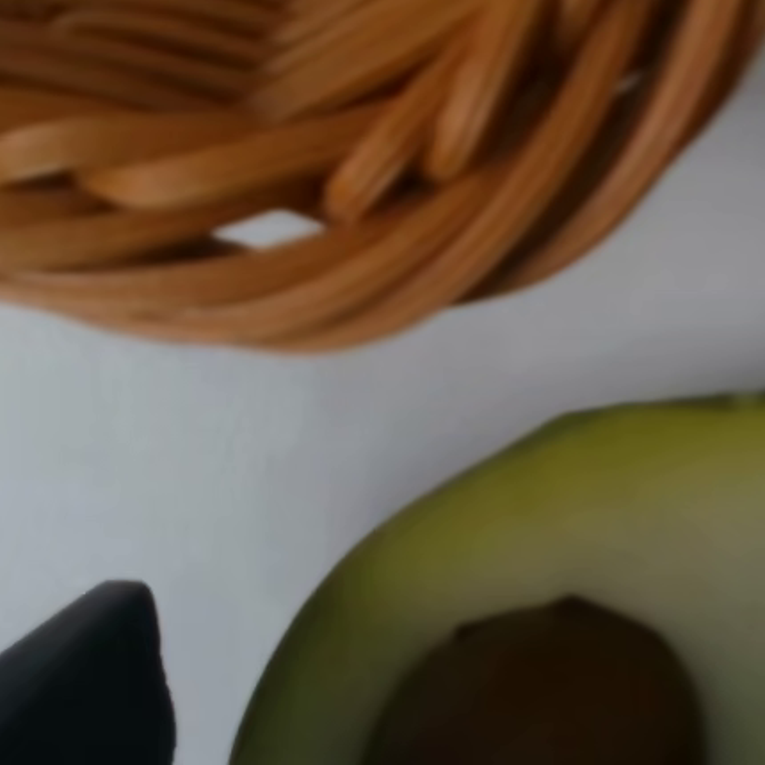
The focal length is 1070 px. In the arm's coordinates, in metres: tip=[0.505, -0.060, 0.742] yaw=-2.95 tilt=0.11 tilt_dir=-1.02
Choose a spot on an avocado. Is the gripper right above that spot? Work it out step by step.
Avocado: pixel (684, 570)
Going straight down, the gripper lands at: (580, 621)
Error right in the image ≈ 0.012 m
Error up in the image ≈ 0.007 m
Image right, in the arm's axes = (cos(yaw), sin(yaw)) = (cos(-2.95), sin(-2.95)) = (-0.982, -0.190)
Image up, in the arm's axes = (-sin(yaw), cos(yaw)) = (0.190, -0.982)
Move = error right × image right + error up × image up = 0.012 × (-0.982, -0.190) + 0.007 × (0.190, -0.982) = (-0.010, -0.009) m
Goal = tip + move = (0.505, -0.060) + (-0.010, -0.009) = (0.495, -0.069) m
Distance to move = √((-0.010)² + (-0.009)²) = 0.013 m
Lined up (within 0.02 m)? 0.013 < 0.02, so yes
